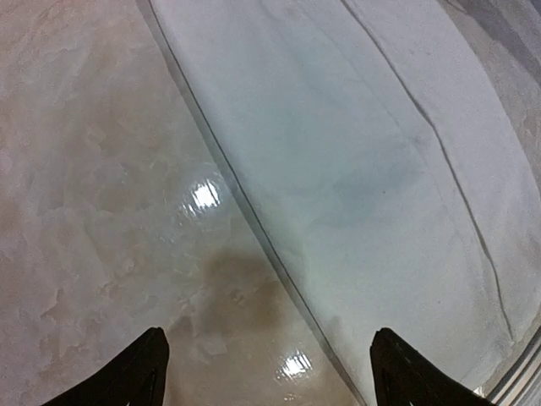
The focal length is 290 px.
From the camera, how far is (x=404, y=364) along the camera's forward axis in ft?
0.221

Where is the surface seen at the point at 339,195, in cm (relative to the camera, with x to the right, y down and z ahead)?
(4.2, -0.2, 16.8)

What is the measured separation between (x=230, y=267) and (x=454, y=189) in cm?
17.0

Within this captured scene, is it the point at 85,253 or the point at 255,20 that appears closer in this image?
the point at 85,253

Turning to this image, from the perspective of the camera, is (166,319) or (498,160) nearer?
(166,319)

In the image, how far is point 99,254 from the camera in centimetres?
14.3

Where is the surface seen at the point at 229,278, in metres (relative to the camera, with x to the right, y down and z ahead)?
(-0.021, 0.044, 0.153)

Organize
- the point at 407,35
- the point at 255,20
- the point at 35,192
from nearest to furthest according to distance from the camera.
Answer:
the point at 35,192 → the point at 255,20 → the point at 407,35

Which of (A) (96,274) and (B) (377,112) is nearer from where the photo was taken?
(A) (96,274)

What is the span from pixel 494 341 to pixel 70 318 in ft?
1.057

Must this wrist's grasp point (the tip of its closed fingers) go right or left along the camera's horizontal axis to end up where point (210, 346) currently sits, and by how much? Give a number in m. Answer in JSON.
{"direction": "left", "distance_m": 0.033}

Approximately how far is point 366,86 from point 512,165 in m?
0.172

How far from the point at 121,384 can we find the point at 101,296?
98 mm

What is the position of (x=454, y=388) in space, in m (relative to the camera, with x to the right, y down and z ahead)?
(0.047, 0.048, 0.051)

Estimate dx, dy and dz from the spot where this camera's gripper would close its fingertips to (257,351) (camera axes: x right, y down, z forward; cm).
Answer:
(-0.7, 3.5, 5.6)

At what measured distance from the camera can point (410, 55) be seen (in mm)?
195

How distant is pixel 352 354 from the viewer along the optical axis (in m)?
0.157

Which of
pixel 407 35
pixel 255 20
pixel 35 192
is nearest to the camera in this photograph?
pixel 35 192

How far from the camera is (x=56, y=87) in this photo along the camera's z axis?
0.493 feet

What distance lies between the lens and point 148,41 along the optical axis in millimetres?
165

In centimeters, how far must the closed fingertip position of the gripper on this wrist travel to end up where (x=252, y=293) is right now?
6.2

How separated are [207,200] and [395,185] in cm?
11.8

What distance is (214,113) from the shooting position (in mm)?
164

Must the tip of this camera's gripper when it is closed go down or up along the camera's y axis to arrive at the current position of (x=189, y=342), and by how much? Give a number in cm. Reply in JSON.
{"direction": "down", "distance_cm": 2.8}

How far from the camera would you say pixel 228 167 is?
0.528 ft

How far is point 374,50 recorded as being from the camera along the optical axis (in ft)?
0.618

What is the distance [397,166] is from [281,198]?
82mm
